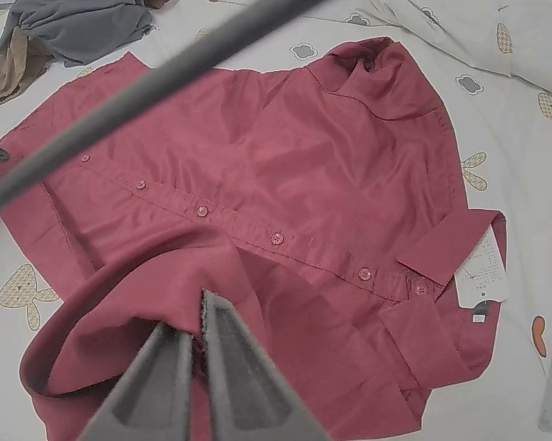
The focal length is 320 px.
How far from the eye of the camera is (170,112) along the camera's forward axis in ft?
1.355

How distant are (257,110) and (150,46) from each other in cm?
30.8

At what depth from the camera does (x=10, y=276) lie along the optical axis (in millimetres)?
311

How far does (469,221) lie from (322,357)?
20.2 cm

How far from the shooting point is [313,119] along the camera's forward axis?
394 millimetres

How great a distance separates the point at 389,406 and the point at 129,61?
622 millimetres

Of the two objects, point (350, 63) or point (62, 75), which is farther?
point (62, 75)

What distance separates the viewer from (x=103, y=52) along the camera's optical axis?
0.513 metres

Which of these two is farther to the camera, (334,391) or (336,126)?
(336,126)

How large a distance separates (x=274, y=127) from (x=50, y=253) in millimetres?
315

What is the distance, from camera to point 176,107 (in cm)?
41.5

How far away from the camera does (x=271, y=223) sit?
1.093ft

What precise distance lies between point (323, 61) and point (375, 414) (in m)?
0.402

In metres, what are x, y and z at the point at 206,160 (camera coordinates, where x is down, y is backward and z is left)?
(-0.070, -0.367, 0.081)

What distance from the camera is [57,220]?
12.53 inches

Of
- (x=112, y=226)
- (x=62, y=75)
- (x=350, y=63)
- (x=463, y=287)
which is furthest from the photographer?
(x=62, y=75)

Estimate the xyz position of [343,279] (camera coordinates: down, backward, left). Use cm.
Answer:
(5.6, -31.3, -6.4)

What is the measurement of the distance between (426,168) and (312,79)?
18.3 cm

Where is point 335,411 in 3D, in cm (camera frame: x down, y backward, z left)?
(15.2, -24.8, -5.1)

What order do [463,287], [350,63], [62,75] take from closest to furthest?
1. [463,287]
2. [350,63]
3. [62,75]

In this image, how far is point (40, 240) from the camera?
0.313 m

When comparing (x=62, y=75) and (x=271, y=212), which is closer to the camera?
(x=271, y=212)

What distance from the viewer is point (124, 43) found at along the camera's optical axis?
0.534 meters
